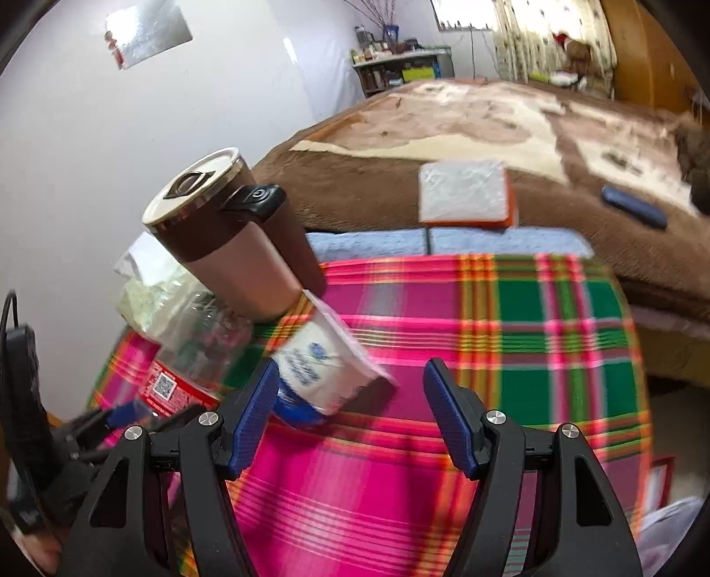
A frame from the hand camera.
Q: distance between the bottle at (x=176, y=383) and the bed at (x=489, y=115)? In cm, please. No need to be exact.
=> 92 centimetres
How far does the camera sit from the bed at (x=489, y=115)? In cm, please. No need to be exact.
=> 63 centimetres
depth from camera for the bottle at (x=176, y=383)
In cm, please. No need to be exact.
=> 15 centimetres
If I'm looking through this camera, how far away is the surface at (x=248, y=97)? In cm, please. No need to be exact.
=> 111 centimetres
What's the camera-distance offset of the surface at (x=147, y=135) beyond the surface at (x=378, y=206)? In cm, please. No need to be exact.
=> 38 centimetres
